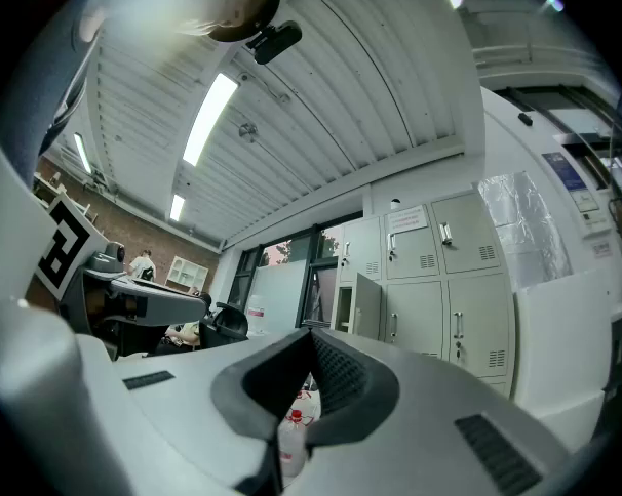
From where this photo was taken, how far away is the spot at (264, 218)? 3.10m
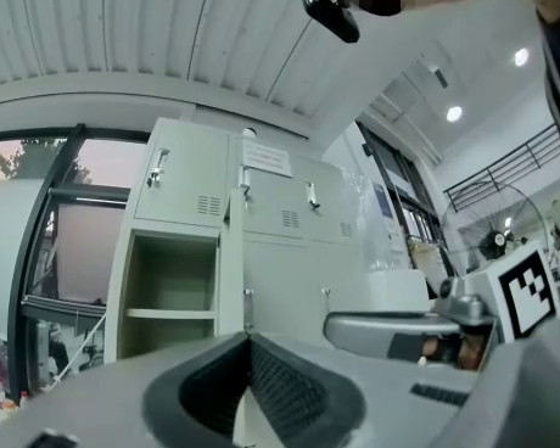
From where this photo was taken, how far away is the spot at (117, 322)? 0.28m
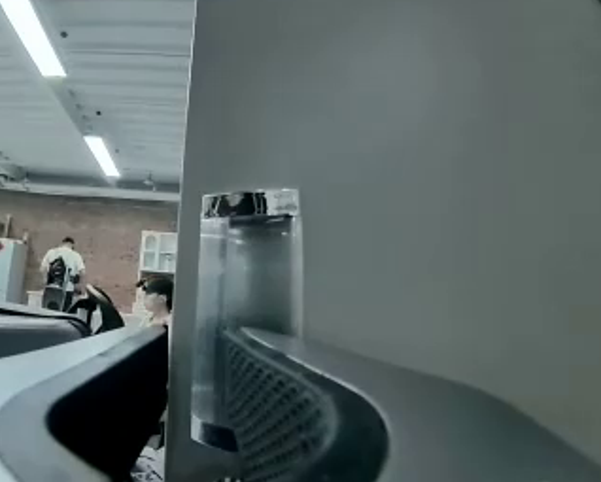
From where this photo was taken, how far away is the spot at (27, 150)? 2.52m
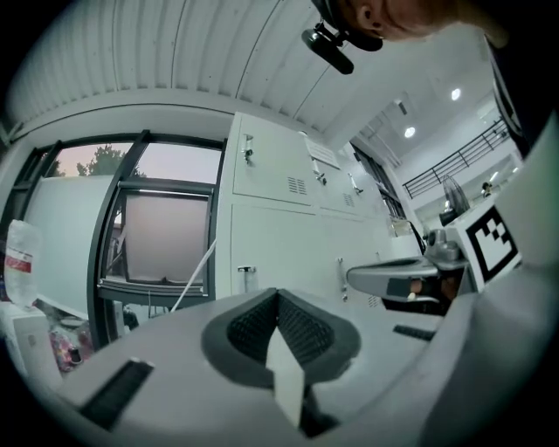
From where this photo was taken, how far away is the spot at (228, 131)? 1.18m
